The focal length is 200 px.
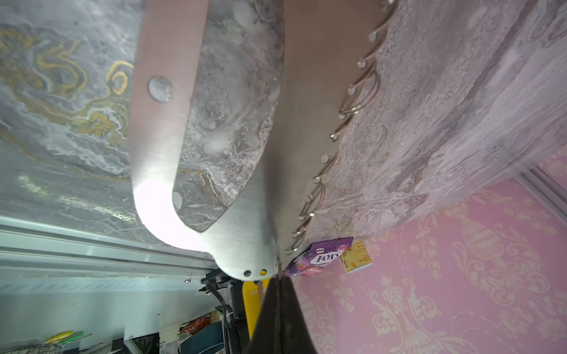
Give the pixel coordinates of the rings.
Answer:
(359, 101)

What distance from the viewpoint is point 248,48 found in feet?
0.308

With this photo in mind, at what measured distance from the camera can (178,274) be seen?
30.5cm

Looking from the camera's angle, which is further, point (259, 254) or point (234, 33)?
point (259, 254)

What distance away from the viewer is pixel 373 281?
24.13 inches

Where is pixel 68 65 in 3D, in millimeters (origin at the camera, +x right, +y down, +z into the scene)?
(-84, -40, 78)

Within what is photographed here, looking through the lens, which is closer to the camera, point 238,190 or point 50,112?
point 50,112

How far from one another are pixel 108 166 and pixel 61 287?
20.8 centimetres

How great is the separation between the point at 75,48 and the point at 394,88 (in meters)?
0.174

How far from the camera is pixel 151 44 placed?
0.079m

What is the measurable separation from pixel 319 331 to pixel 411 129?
25.59 inches

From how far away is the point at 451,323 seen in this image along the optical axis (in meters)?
0.518

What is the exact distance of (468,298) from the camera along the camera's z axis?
0.524m

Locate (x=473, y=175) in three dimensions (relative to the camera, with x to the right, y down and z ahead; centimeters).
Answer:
(39.3, 0.4, 40.4)

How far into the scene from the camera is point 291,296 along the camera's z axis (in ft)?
0.258

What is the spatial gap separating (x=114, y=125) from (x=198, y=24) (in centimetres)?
6.6

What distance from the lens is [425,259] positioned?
589mm

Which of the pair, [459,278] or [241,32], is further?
[459,278]
